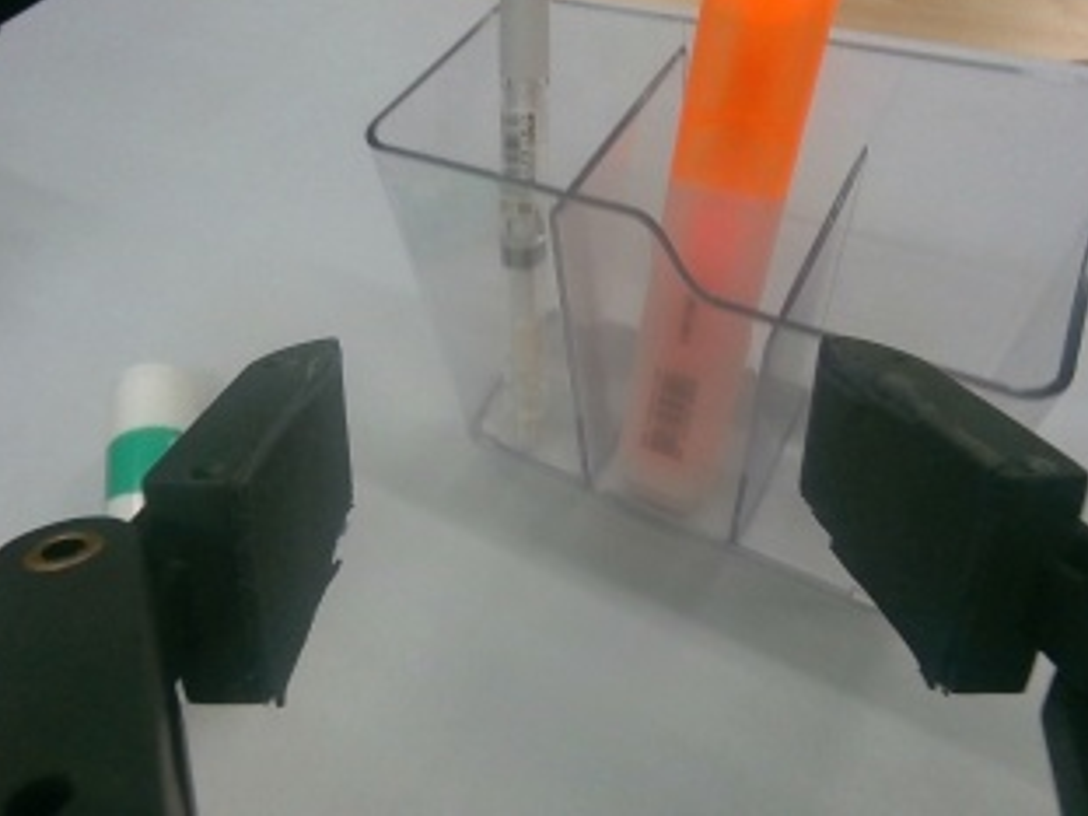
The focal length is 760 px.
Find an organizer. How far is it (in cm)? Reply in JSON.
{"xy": [970, 159], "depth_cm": 14.8}
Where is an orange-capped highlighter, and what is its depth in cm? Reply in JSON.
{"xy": [764, 12], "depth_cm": 13.9}
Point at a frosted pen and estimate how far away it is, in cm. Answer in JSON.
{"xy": [526, 383], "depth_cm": 19.1}
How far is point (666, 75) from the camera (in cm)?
15.5
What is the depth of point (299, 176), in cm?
31.8
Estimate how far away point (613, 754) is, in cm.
16.8
